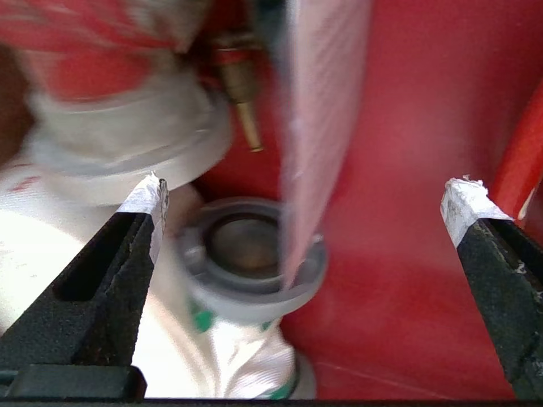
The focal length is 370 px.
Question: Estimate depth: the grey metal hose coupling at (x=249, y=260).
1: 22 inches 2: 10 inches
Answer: 2

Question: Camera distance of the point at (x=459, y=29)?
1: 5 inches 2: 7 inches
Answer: 2

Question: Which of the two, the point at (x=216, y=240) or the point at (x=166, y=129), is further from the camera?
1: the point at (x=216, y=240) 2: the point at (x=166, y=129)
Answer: 1

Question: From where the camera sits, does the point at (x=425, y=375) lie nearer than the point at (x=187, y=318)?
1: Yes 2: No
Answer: 2

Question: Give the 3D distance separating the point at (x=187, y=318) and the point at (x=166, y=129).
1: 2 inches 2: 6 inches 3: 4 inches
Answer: 2

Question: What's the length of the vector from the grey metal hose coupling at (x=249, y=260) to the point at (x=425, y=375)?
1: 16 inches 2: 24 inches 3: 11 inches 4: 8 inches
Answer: 3

